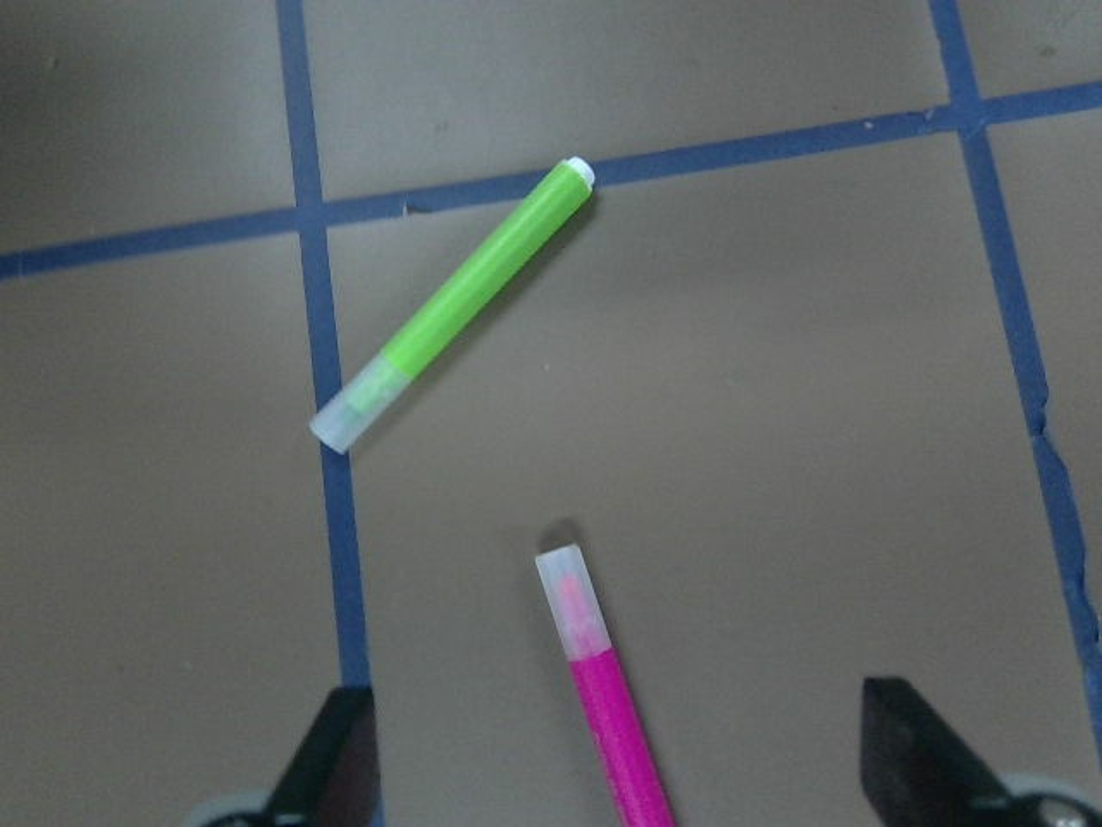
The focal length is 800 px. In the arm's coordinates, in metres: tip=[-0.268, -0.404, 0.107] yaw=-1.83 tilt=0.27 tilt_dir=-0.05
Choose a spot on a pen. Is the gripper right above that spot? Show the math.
Pen: pixel (563, 188)
Spot straight below the gripper: (611, 649)
Error right in the picture ≈ -0.012 m
Error up in the picture ≈ 0.154 m
Picture right, in the arm's axes = (cos(yaw), sin(yaw)) = (cos(-1.83), sin(-1.83)) = (-0.256, -0.967)
Picture up, in the arm's axes = (-sin(yaw), cos(yaw)) = (0.967, -0.256)
Move = error right · picture right + error up · picture up = -0.012 · (-0.256, -0.967) + 0.154 · (0.967, -0.256) = (0.152, -0.028) m
Goal = tip + move = (-0.268, -0.404) + (0.152, -0.028) = (-0.116, -0.432) m
Distance to move = √(0.152² + (-0.028)²) = 0.155 m
Lined up (within 0.02 m)? 0.155 ≥ 0.02, so no
